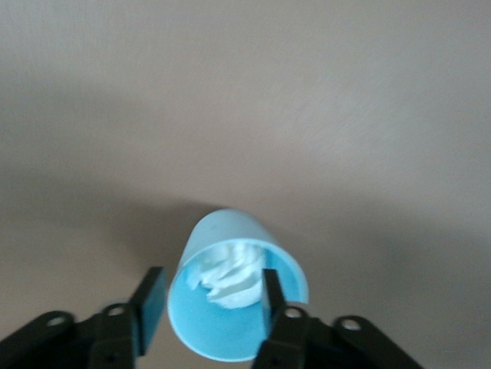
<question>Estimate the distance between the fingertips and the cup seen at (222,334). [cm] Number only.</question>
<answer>3</answer>
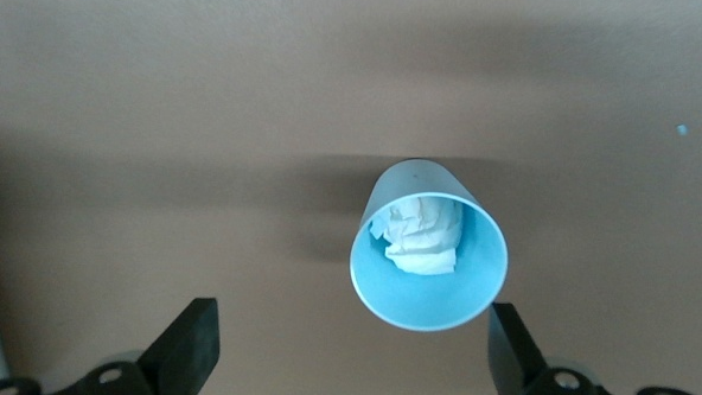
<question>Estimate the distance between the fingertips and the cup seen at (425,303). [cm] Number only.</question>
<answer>10</answer>
